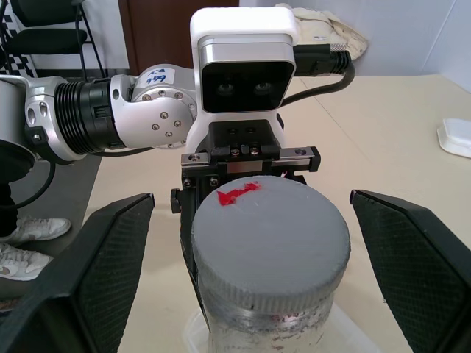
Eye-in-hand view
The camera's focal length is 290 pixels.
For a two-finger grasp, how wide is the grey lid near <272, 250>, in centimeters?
approx. 4.8 cm
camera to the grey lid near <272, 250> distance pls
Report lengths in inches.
approx. 3.3 in
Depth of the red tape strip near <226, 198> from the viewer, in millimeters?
approx. 99 mm
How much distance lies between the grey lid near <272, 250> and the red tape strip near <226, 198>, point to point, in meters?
approx. 0.024 m
